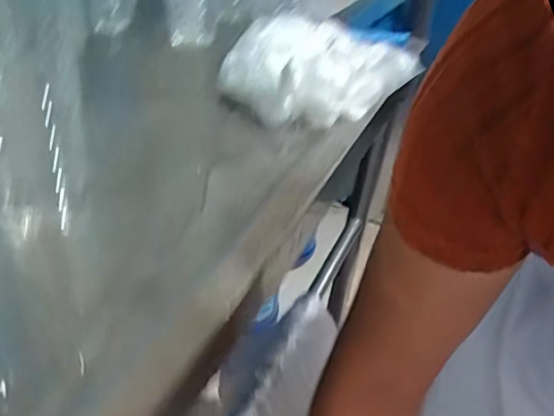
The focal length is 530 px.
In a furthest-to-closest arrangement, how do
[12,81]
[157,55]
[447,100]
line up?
[157,55] → [12,81] → [447,100]

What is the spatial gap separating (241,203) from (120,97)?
1.081 feet

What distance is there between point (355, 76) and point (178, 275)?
0.914 ft

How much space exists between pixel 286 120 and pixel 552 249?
0.949 ft

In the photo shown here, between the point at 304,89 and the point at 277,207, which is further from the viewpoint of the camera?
the point at 304,89

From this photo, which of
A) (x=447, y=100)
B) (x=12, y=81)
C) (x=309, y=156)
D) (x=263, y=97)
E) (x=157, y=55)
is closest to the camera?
(x=447, y=100)

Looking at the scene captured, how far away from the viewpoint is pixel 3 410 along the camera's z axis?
243 millimetres

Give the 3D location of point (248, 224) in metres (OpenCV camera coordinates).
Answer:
(-0.020, 0.011, 0.368)

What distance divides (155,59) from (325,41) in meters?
0.214

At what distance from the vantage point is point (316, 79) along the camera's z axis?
47.9 centimetres

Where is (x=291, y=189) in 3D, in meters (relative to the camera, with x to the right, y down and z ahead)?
(0.011, -0.014, 0.408)

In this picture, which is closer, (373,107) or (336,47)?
(373,107)

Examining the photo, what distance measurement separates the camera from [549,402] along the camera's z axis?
58.6 centimetres

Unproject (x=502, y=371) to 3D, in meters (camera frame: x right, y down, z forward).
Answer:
(0.258, 0.187, 0.609)

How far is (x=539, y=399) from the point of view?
1.942 ft

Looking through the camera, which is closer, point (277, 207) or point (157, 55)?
point (277, 207)

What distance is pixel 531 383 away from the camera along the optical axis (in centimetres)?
59.7

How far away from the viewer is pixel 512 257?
296 mm

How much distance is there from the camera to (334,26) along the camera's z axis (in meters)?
0.618

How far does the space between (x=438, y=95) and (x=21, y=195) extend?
60.9 centimetres

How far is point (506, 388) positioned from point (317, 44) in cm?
44.6

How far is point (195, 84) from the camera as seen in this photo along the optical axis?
0.712 metres

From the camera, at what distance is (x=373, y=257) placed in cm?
37.9
